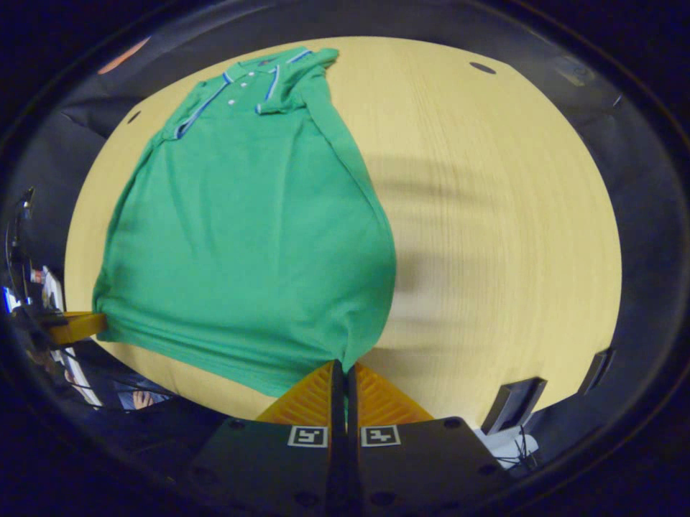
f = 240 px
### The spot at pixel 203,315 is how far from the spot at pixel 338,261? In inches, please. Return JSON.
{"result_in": 5.1}

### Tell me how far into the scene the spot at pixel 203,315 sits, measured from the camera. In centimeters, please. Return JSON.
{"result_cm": 16.6}

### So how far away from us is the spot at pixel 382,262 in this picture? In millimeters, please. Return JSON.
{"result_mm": 167}

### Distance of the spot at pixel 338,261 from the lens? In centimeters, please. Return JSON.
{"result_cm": 16.9}

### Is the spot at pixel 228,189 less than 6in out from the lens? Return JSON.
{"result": false}

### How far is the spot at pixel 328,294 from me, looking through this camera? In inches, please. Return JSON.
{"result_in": 6.4}

